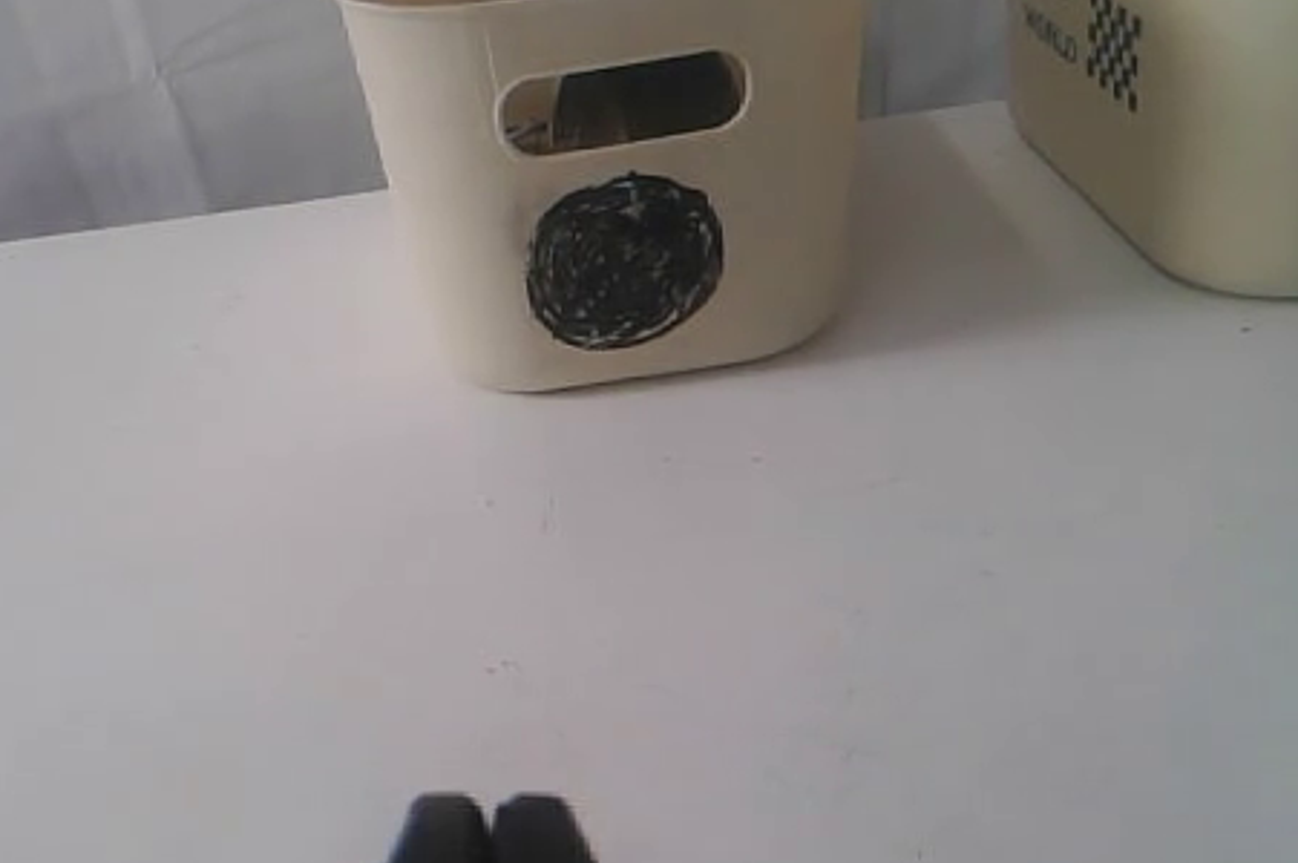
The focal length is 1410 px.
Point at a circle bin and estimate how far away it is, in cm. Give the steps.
Location: (651, 245)
Edges: (381, 142), (856, 142)
Size in the image = 856 − 381 = 475 px
Real size ≈ 15.8 cm
Distance from the camera = focal length × real size ÷ size in the image = 1410 × 15.8 ÷ 475 = 46.9 cm
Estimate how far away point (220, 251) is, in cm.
67.7
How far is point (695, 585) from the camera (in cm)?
41.3
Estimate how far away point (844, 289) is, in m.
0.520
